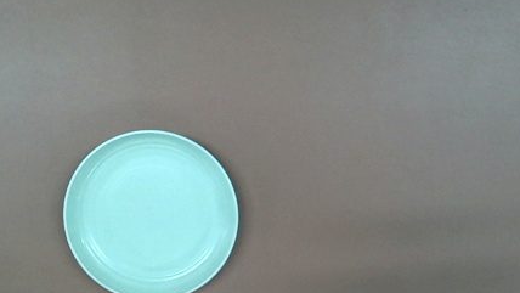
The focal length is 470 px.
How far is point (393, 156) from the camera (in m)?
0.552
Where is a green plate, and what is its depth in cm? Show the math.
Pixel: (152, 217)
Edges: (63, 215), (237, 215)
Apparent span = 237 - 63 = 174 px
Real span: about 19.8 cm
Depth = focal length * real span / apparent span = 470 * 19.8 / 174 = 53.5 cm
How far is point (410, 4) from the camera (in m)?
0.526
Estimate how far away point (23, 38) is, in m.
0.530
